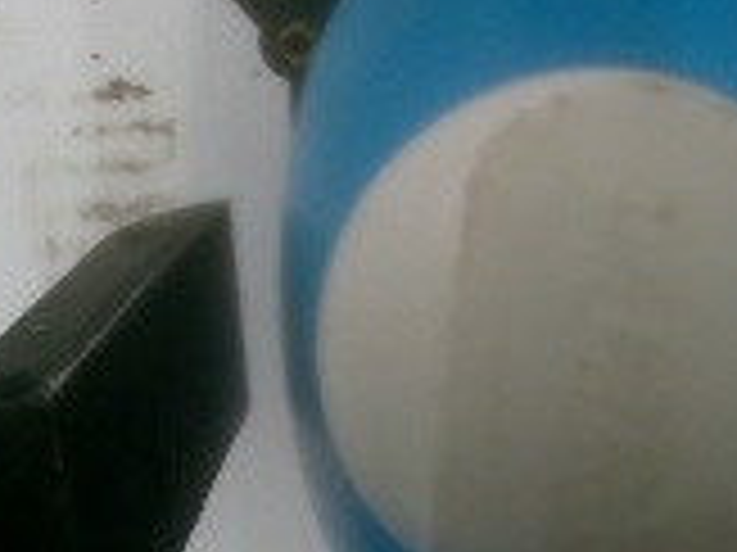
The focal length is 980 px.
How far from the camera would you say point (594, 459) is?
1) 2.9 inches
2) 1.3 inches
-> 1
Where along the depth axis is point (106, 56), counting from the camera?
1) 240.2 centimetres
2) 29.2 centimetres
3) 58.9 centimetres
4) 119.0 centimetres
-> 2
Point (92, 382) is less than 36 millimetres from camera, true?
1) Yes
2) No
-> 2
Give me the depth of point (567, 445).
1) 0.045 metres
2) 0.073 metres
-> 2
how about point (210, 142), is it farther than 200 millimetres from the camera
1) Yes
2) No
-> 1
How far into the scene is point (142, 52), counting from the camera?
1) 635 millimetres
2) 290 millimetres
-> 2
